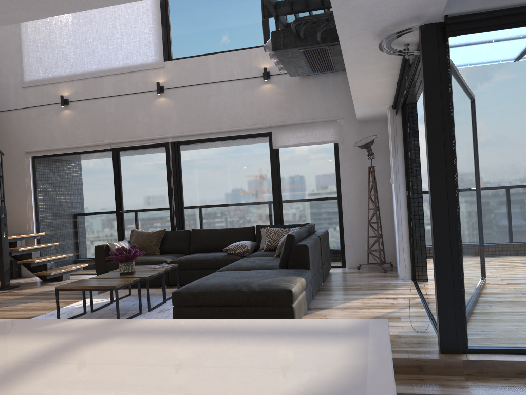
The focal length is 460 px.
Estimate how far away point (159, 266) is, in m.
5.202
